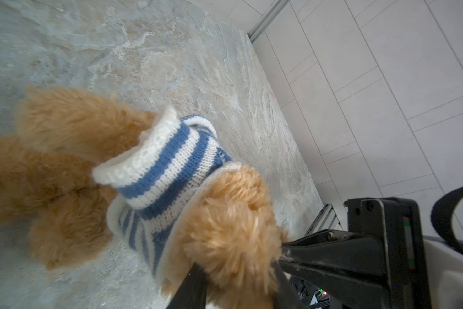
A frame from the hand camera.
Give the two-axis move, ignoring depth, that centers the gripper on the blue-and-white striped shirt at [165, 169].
1.4 inches to the left, then 1.6 inches up
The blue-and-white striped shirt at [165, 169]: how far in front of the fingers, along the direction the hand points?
About 0.9 inches
